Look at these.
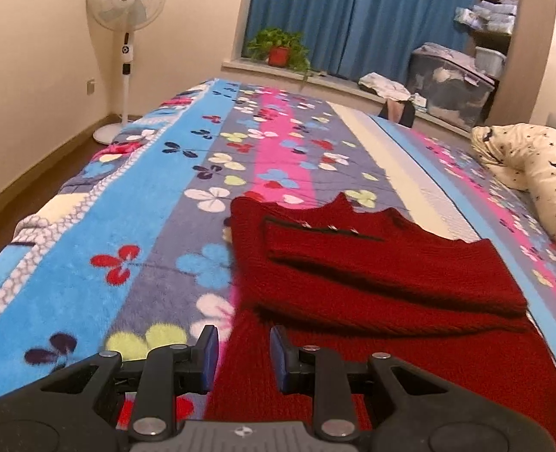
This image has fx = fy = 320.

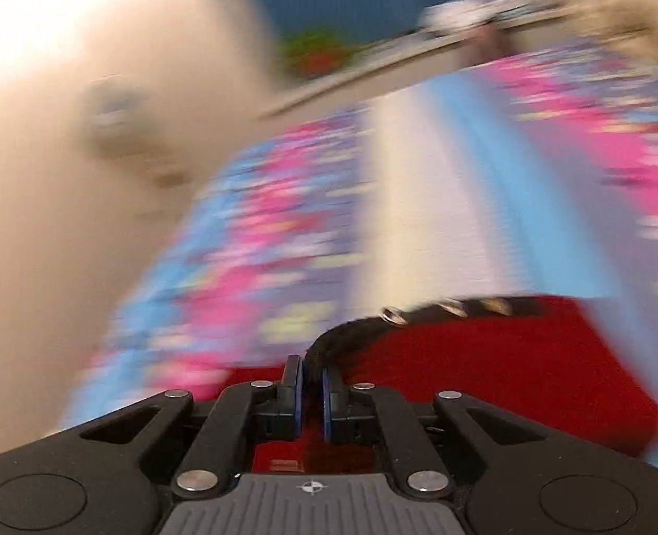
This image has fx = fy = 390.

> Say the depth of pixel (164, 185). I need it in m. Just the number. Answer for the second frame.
2.12
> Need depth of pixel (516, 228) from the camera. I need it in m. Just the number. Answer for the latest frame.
0.47
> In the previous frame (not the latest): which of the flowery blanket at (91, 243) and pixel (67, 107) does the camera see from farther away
pixel (67, 107)
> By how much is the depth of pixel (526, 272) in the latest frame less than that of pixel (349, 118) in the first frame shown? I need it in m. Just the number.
0.85
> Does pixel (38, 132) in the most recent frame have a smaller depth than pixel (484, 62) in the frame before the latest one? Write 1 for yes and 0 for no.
1
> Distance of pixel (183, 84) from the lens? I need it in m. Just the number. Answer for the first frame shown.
1.82
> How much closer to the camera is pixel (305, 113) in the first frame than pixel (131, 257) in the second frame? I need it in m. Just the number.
0.68
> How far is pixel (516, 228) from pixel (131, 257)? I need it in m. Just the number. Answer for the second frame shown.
1.82
